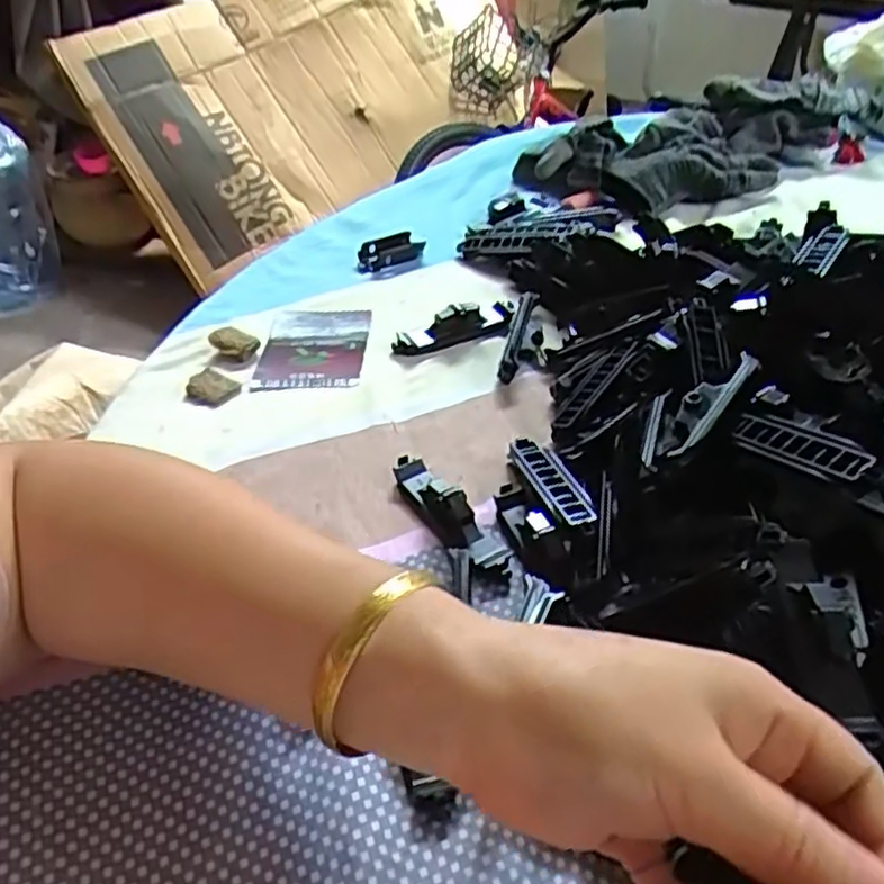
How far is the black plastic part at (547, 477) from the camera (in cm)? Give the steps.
Opposite edges: (518, 438), (585, 525)
Actual size ≈ 5.1 cm
Size in pixels = √((585 - 518)² + (525 - 438)²) = 110 px
Focal length ≈ 800 px
Distance = focal length × actual size / size in pixels = 800 × 5.1 / 110 = 37.1 cm
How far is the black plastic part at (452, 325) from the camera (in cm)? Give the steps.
Opposite edges: (391, 343), (514, 311)
Actual size ≈ 7.6 cm
Size in pixels = √((514 - 391)² + (343 - 311)²) = 127 px
Distance = focal length × actual size / size in pixels = 800 × 7.6 / 127 = 47.9 cm
